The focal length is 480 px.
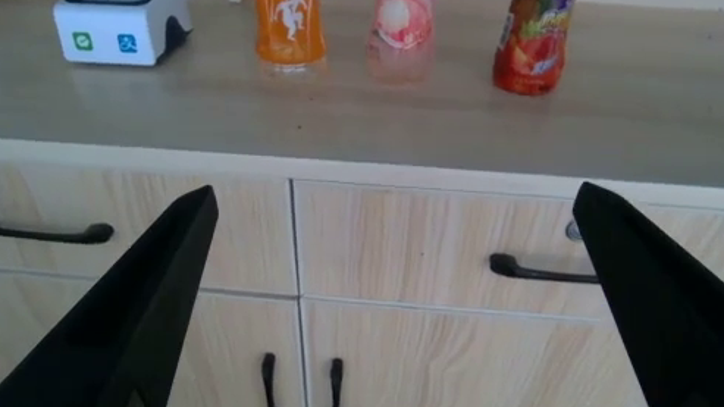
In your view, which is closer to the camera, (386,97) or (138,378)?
(138,378)

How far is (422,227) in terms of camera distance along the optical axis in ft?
1.25

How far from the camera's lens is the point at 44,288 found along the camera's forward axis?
1.586 feet

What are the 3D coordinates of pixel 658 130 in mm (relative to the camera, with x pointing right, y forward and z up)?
(254, 413, 63)

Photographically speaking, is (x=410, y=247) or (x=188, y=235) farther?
(x=410, y=247)

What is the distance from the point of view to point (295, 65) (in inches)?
18.24

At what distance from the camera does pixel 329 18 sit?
586 millimetres

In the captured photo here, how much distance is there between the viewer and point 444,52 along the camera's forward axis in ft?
1.70

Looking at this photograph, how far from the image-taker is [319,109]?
0.41 m

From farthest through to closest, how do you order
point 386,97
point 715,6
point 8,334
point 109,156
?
point 715,6
point 8,334
point 386,97
point 109,156

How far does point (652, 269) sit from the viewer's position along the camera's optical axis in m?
0.09

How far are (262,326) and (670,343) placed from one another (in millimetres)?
440

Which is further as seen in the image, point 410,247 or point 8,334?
point 8,334

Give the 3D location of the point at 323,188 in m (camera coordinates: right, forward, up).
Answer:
(-0.029, 0.366, 0.010)

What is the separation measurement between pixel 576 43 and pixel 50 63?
55.8 centimetres

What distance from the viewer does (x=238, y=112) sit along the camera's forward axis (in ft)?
1.33

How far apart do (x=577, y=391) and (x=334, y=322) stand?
0.28 meters

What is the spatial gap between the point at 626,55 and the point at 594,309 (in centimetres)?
29.4

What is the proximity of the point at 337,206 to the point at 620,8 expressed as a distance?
0.54 meters

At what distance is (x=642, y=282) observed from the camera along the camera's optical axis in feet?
0.31

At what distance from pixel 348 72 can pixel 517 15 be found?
0.16 meters

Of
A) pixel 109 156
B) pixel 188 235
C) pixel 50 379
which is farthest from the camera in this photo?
pixel 109 156

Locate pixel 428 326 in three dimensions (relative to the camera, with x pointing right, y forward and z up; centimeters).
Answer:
(6.3, 46.3, -12.1)
